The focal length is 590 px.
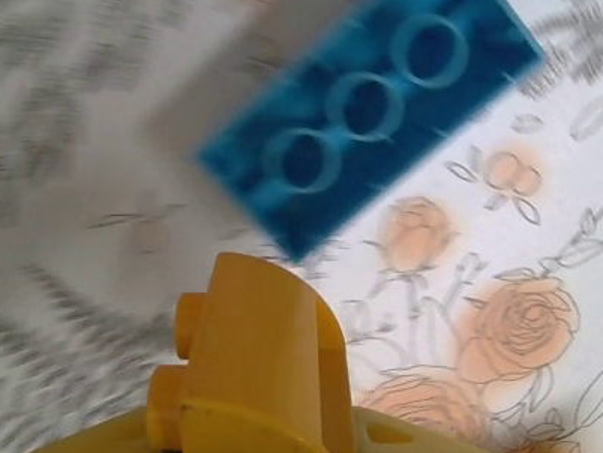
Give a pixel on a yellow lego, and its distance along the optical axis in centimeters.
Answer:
(258, 402), 5.9 centimeters

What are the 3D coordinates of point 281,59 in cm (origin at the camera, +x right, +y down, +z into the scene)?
(-0.5, -3.8, 13.2)

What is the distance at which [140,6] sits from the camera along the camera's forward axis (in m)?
0.126

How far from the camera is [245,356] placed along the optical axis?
6.5 cm

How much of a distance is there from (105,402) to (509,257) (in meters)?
0.111

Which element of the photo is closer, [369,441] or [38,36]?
[369,441]

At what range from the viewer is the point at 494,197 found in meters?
0.146

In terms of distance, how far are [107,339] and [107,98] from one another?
0.061 metres

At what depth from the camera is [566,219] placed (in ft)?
0.490

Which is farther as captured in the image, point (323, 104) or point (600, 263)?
point (600, 263)

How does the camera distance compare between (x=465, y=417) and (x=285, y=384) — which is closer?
(x=285, y=384)

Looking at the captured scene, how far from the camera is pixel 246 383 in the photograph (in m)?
0.061

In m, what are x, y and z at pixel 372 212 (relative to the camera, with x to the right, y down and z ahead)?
(0.017, -0.003, 0.144)

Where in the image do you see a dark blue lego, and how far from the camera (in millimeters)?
[371,137], 119 millimeters

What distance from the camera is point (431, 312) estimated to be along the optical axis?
153 mm

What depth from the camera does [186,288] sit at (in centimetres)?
14.5

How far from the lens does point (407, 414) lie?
16.0 cm

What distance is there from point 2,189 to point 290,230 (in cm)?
7.0

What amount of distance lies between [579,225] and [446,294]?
0.036 meters
